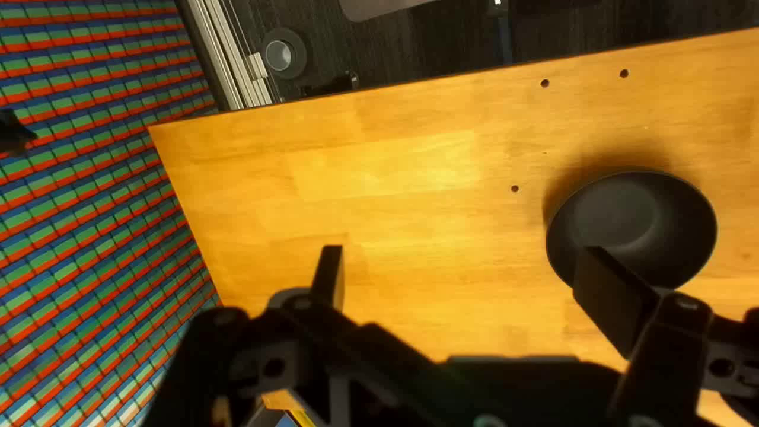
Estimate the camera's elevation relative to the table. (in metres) 0.542
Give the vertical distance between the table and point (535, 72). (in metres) 0.000
